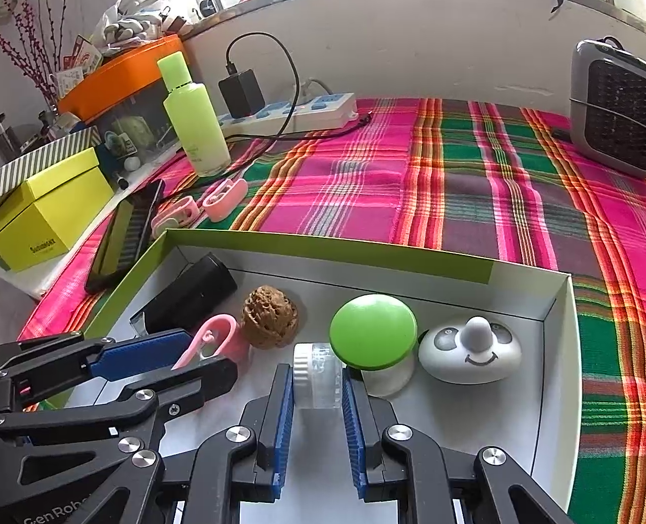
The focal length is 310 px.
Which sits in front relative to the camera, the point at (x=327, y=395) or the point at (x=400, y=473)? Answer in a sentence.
Out of the point at (x=327, y=395) and the point at (x=400, y=473), closest to the camera is the point at (x=400, y=473).

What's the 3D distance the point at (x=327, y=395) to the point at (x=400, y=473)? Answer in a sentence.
Measured in 3D, the distance from the point at (x=327, y=395) to the point at (x=400, y=473) is 5.0cm.

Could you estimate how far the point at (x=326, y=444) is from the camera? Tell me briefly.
The point at (x=326, y=444) lies at roughly 11.3cm from the camera.

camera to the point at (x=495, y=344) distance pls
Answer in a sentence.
The distance between the lens and the point at (x=495, y=344) is 10.4cm.

